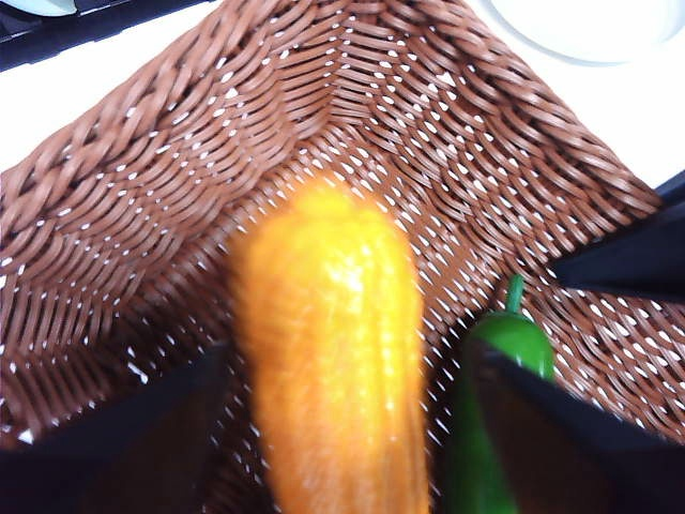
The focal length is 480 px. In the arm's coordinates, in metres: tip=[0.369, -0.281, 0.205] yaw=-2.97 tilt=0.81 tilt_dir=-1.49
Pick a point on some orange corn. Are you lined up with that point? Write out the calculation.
Orange corn: at (324, 288)
Going straight down, the gripper lands at: (343, 374)
Gap right in the image ≈ -0.007 m
Gap up in the image ≈ 0.026 m
Image right, in the arm's axes = (cos(yaw), sin(yaw)) = (cos(-2.97), sin(-2.97)) = (-0.985, -0.171)
Image up, in the arm's axes = (-sin(yaw), cos(yaw)) = (0.171, -0.985)
Move = gap right × image right + gap up × image up = -0.007 × (-0.985, -0.171) + 0.026 × (0.171, -0.985) = (0.011, -0.024) m
New position = tip + move = (0.369, -0.281) + (0.011, -0.024) = (0.380, -0.305) m
Length of the move = √(0.011² + (-0.024)²) = 0.026 m
Lined up (within 0.02 m)? 0.026 ≥ 0.02, so no
